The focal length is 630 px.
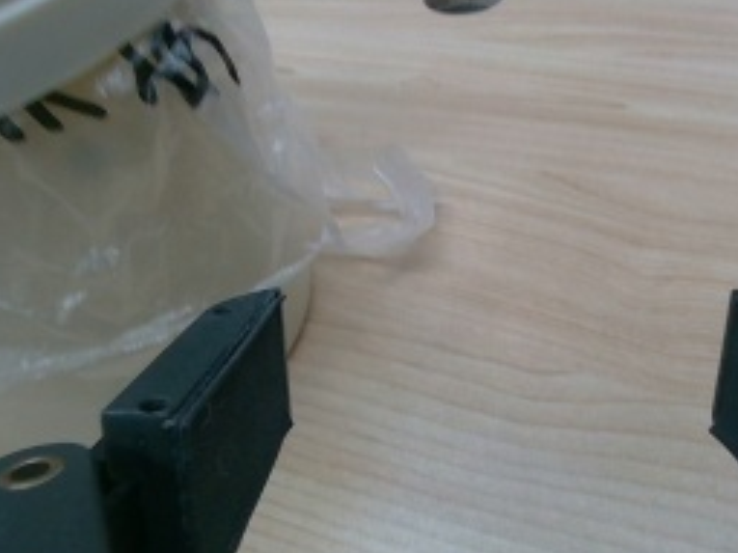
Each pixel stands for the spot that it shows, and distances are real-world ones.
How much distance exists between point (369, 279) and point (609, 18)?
0.709 ft

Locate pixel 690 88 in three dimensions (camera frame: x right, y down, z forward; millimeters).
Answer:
(151, -89, 281)

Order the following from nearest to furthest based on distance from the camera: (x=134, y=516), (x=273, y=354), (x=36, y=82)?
(x=134, y=516)
(x=273, y=354)
(x=36, y=82)

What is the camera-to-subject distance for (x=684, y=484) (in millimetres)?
165

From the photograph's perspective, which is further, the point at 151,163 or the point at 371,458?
the point at 371,458

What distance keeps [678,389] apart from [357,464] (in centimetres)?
10.1

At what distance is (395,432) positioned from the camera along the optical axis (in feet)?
0.634

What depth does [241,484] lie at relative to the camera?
82 mm

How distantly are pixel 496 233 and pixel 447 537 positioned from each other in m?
0.116

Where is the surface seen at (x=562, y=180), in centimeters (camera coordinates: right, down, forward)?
(8.0, -4.0, 25.3)

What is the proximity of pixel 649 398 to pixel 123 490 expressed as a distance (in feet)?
0.530

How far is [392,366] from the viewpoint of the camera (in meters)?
0.210

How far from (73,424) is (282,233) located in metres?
0.080

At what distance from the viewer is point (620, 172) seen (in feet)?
0.823

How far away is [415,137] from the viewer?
0.290m

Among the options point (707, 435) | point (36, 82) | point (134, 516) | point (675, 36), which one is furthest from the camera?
point (675, 36)

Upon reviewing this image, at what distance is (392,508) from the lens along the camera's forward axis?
0.583 feet

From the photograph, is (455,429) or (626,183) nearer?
(455,429)

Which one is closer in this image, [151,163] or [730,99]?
[151,163]

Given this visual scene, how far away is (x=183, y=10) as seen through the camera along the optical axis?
135 millimetres

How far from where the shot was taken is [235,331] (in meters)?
0.087

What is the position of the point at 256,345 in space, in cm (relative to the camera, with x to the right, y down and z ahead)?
(-1.5, 0.9, 8.8)

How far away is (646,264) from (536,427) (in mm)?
77
